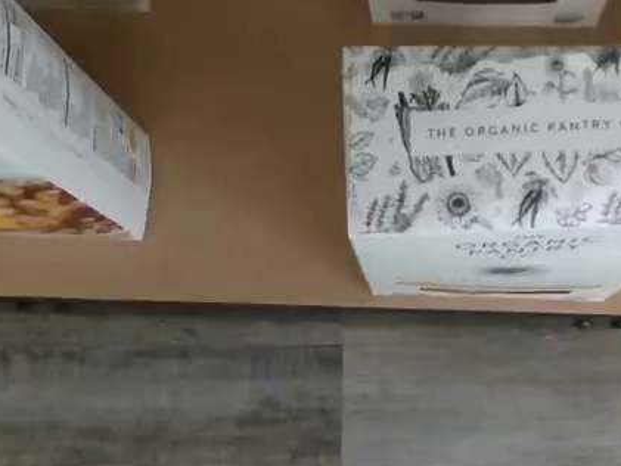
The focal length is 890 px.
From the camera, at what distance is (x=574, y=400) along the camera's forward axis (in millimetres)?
509

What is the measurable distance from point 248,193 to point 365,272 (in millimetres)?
131

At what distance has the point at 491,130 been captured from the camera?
0.279 m

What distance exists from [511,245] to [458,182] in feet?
0.115

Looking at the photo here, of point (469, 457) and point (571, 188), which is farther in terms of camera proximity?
point (469, 457)

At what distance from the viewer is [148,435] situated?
0.534m

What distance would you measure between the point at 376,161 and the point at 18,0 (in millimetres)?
291

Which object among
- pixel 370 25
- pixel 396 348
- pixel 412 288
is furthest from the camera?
pixel 396 348

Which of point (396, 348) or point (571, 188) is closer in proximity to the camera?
point (571, 188)

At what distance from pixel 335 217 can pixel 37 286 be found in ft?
0.537

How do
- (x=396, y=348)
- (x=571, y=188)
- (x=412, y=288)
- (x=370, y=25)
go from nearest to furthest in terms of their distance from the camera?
(x=571, y=188), (x=412, y=288), (x=370, y=25), (x=396, y=348)

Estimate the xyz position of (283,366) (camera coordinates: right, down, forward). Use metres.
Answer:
(-0.016, 0.080, 0.533)

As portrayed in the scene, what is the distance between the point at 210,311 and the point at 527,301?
19.8 centimetres

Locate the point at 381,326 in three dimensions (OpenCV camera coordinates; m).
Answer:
(0.043, 0.056, 0.531)

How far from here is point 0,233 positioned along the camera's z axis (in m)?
0.476

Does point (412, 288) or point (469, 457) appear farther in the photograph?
point (469, 457)

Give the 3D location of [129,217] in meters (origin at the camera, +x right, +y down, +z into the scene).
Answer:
(-0.090, -0.008, 0.451)

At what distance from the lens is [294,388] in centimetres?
53.0

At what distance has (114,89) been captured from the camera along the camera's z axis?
495 millimetres

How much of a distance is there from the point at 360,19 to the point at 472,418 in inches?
9.27

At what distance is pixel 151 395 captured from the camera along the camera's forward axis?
0.539m

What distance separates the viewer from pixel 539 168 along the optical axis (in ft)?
0.906

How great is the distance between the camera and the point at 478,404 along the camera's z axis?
0.515 m
